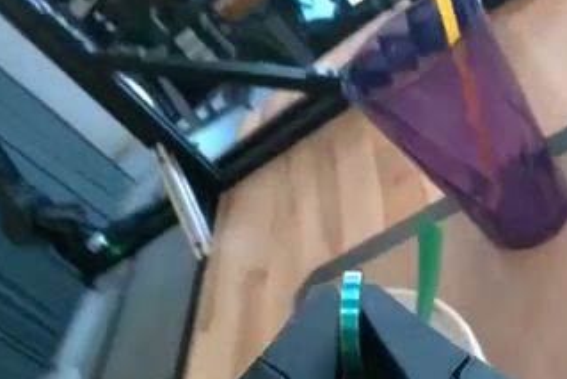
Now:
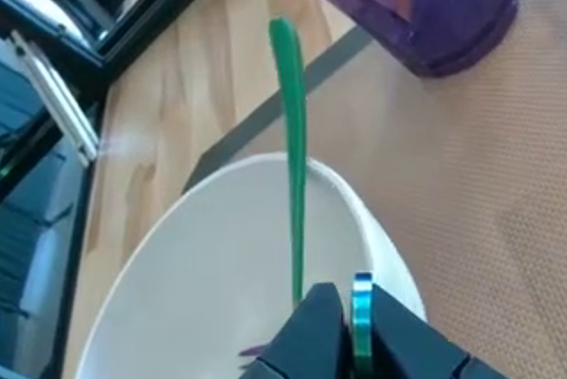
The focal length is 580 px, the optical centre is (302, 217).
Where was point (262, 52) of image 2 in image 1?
[368, 197]
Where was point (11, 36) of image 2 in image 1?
[156, 147]
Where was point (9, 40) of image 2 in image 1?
[154, 150]
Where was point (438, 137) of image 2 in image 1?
[507, 293]
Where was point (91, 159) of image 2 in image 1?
[205, 254]
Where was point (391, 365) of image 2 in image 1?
on the gripper
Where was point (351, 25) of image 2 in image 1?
[441, 195]
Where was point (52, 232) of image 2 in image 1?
[97, 298]
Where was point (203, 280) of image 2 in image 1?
hidden
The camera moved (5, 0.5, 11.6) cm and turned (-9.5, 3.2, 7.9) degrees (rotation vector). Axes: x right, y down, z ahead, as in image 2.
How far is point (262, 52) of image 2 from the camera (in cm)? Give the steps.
Same point in image 1: (368, 197)
Lens distortion: small
With the camera's turn undone = (368, 197) rotated by (9.5, -3.2, -7.9) degrees = (326, 93)
Disparity in x = 326 - 262 = 64 px
Pixels from centre = 326 - 302 = 24 px
Depth = (focal length * move right - pixels from centre * move ahead) / disparity = (580 * 5 - 24 * 11.6) / 64 = (2900 - 278.4) / 64 = 2621.6 / 64 = 41.0 cm
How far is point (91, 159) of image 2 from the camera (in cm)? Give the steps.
Same point in image 1: (205, 254)
Lens distortion: small
With the camera's turn undone = (205, 254) rotated by (9.5, -3.2, -7.9) degrees = (171, 173)
Disparity in x = 171 - 91 = 80 px
Pixels from centre = 171 - 302 = -131 px
Depth = (focal length * move right - pixels from centre * move ahead) / disparity = (580 * 5 - (-131) * 11.6) / 80 = (2900 - (-1519.6)) / 80 = 4419.6 / 80 = 55.2 cm
